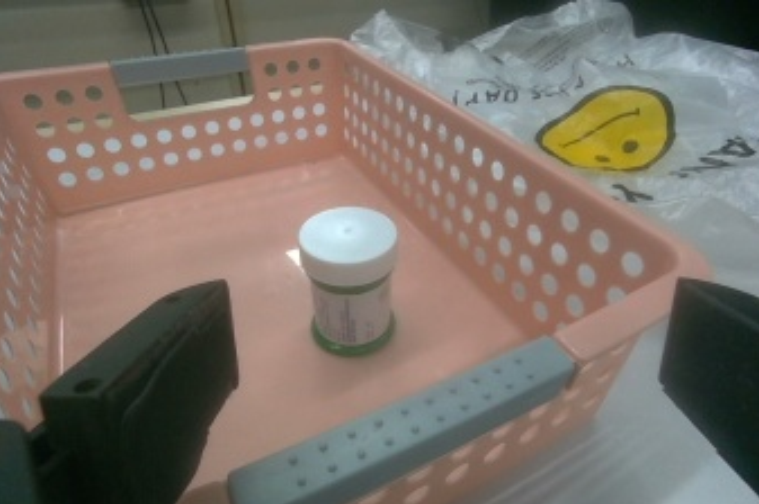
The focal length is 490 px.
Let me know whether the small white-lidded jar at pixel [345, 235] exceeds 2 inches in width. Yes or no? No
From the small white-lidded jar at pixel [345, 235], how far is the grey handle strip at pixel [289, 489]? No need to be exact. 5 inches
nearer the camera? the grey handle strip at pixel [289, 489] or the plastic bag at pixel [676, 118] The grey handle strip
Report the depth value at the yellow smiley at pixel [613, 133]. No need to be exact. 15 inches
